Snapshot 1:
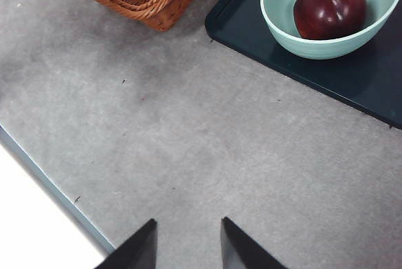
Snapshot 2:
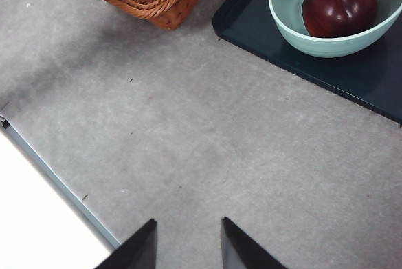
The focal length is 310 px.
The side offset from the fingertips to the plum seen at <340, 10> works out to 13.5 centimetres right.
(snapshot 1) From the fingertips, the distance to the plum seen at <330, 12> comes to 25.4 centimetres.
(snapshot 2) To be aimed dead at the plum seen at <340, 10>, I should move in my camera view up.
